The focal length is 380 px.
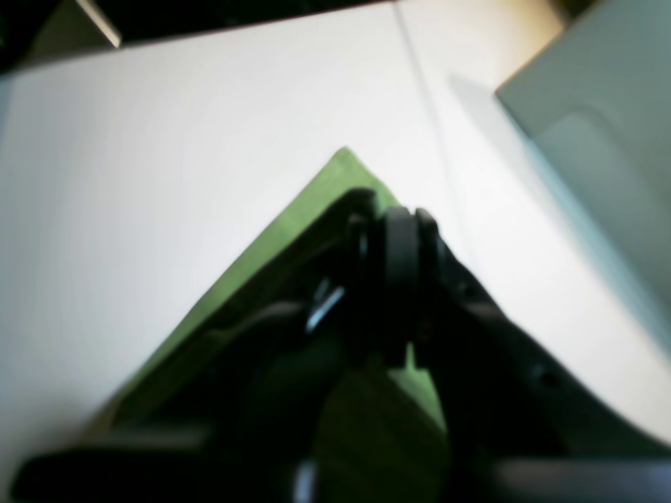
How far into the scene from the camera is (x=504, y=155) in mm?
576

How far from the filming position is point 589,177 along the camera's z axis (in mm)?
600

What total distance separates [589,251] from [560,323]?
8.17 inches

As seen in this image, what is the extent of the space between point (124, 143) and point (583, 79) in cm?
61.3

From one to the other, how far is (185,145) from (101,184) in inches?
2.72

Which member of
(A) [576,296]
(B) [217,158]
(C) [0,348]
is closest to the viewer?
(C) [0,348]

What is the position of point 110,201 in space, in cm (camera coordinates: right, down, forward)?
(-15.0, -3.4, 27.8)

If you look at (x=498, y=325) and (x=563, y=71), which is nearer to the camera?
(x=498, y=325)

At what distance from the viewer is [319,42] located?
45.5 cm

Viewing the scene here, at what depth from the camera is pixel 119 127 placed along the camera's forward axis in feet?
0.992

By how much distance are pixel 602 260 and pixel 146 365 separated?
666mm

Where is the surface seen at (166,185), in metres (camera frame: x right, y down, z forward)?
(-0.123, -0.049, 0.301)

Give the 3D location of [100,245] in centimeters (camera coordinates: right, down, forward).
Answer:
(-14.8, -0.4, 26.4)

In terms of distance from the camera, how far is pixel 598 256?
1.946ft

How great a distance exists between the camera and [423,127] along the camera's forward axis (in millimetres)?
494

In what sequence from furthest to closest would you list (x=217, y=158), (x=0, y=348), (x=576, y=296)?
(x=576, y=296)
(x=217, y=158)
(x=0, y=348)

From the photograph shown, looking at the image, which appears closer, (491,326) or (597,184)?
(491,326)

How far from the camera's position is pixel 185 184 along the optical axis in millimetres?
307

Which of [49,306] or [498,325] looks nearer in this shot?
[498,325]

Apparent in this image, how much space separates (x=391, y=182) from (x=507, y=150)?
11.42 inches

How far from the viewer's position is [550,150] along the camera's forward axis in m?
0.616

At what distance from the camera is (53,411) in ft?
0.720

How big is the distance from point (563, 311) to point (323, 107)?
0.395 m
